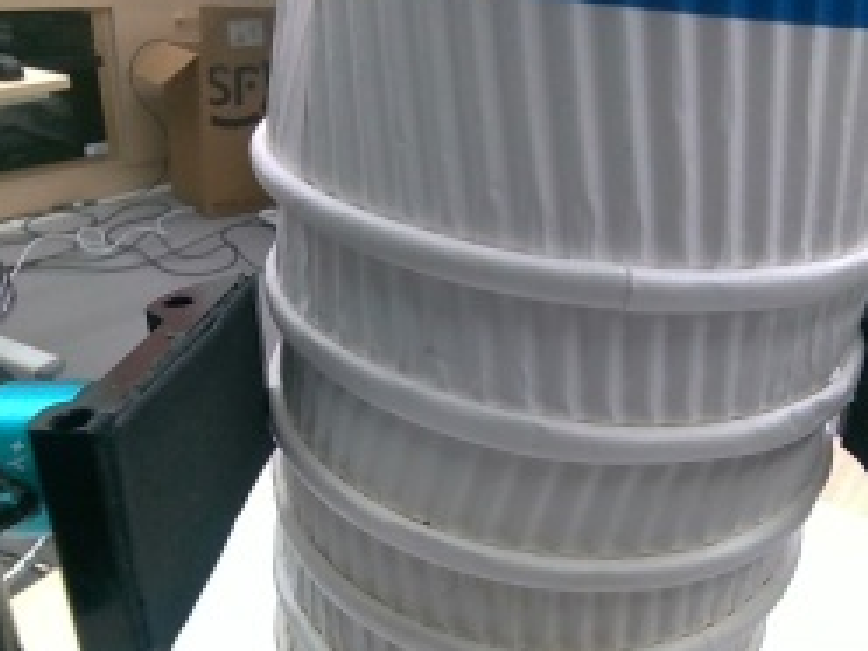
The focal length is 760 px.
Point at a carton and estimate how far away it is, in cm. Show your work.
Position in the image: (197, 78)
Endpoints: (202, 12), (202, 211)
Size in the image = 211 - 12 = 199 px
Actual size ~ 61.4 cm
Distance from the camera = focal length * actual size / size in the image = 760 * 61.4 / 199 = 234.5 cm
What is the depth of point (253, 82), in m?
2.363
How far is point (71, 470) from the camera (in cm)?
6.5
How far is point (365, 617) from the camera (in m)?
0.080
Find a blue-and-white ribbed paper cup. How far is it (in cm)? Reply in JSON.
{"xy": [607, 75], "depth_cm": 5.3}
